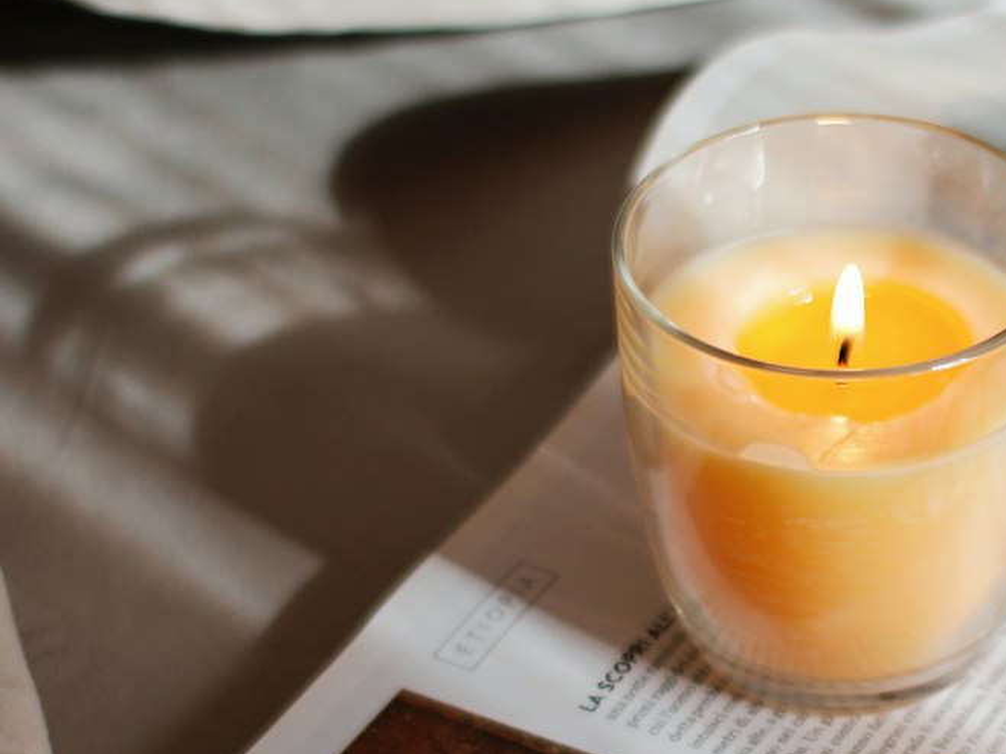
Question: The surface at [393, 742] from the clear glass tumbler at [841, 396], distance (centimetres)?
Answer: roughly 9.9 centimetres

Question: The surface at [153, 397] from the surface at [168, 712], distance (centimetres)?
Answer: roughly 8.3 centimetres

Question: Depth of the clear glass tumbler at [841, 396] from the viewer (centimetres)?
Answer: roughly 41.3 centimetres

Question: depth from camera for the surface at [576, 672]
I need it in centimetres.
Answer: roughly 46.5 centimetres

